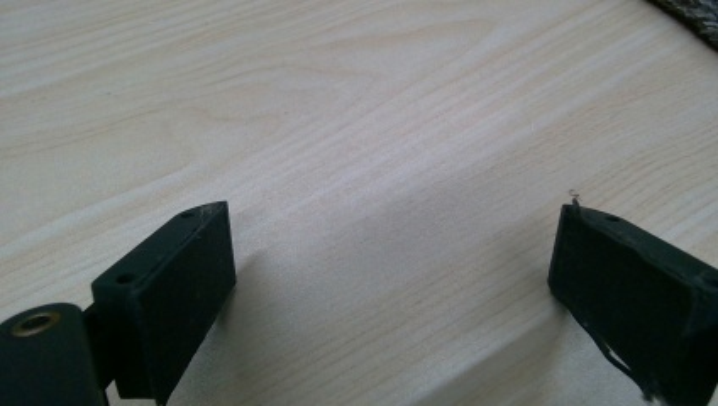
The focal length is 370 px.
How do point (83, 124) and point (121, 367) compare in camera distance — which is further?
point (83, 124)

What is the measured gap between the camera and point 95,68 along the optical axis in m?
0.142

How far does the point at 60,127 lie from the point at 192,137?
0.049 metres

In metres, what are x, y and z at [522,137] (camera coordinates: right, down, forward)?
(0.056, -0.022, 0.126)

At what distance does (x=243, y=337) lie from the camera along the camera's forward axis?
98 millimetres

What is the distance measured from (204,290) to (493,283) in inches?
2.97

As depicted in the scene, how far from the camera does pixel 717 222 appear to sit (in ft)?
0.363

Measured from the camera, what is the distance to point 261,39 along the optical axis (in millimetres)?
148

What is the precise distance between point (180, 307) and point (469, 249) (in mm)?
77

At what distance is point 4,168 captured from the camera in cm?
12.2

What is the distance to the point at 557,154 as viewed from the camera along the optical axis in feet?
0.400

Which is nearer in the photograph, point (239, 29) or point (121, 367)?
point (121, 367)

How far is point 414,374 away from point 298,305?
0.035 metres

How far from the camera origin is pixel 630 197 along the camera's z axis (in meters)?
0.115

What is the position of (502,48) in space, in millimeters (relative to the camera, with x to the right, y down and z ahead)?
(57, -62, 145)

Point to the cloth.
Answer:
[690, 16]

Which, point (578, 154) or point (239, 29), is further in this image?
point (239, 29)

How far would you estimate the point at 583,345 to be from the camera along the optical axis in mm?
96
